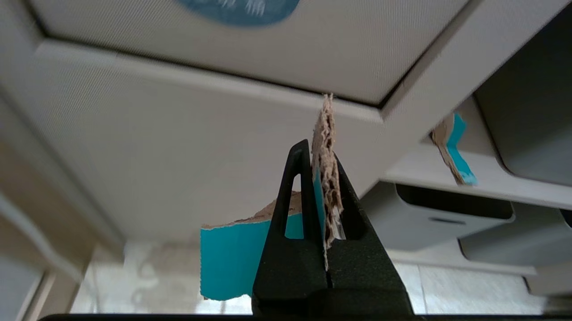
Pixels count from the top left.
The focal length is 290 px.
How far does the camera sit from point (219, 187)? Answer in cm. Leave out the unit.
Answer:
39.8
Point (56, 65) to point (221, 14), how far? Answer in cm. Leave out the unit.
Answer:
13.5
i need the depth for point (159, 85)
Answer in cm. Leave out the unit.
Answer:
24.1
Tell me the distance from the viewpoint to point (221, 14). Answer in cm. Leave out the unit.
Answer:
20.2
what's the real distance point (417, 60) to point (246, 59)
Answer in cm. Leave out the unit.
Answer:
13.7
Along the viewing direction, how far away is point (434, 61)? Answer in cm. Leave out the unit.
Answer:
21.9
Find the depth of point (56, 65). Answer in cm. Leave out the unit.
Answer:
22.3
